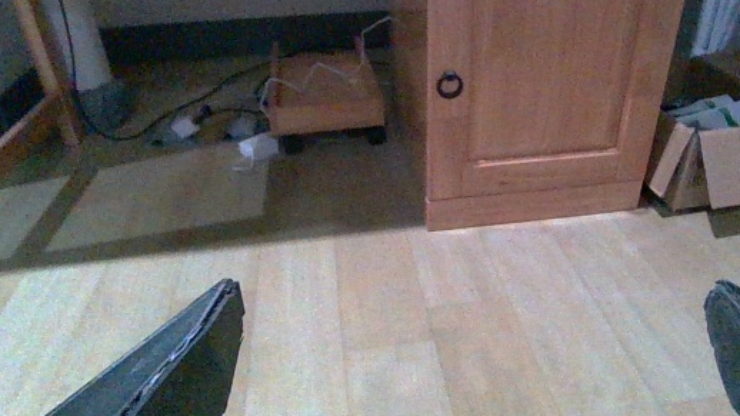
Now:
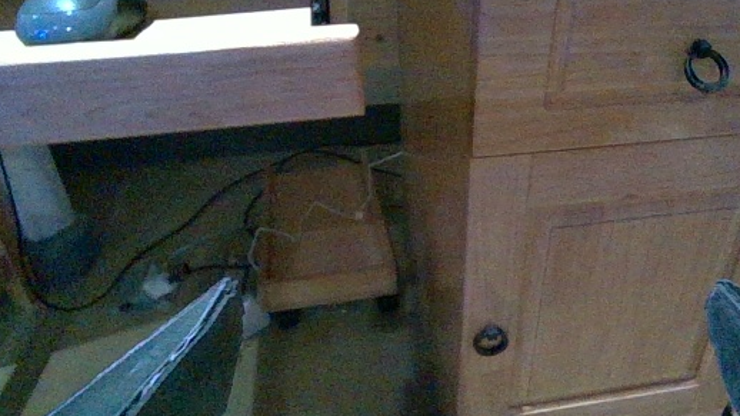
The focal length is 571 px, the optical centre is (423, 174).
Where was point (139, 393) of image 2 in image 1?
on the gripper
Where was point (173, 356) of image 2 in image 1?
on the gripper
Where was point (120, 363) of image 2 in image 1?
on the gripper
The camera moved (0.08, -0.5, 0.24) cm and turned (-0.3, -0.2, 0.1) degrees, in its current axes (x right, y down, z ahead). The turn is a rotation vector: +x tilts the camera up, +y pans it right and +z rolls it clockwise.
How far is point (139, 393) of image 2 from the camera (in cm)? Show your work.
Same point in image 1: it moves with the camera, so can't triangulate
Depth ≈ 7.1 cm
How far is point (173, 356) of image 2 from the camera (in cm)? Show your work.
Same point in image 1: it moves with the camera, so can't triangulate
Depth ≈ 7.8 cm
